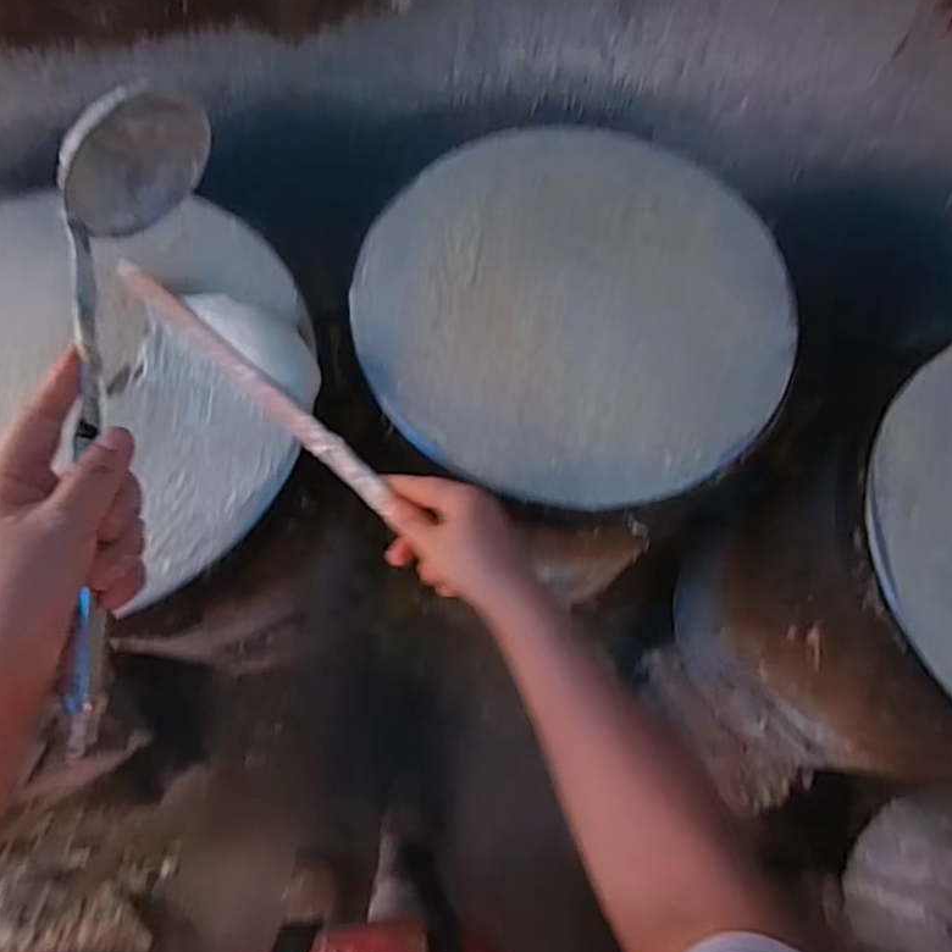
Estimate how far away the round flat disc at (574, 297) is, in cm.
57.7
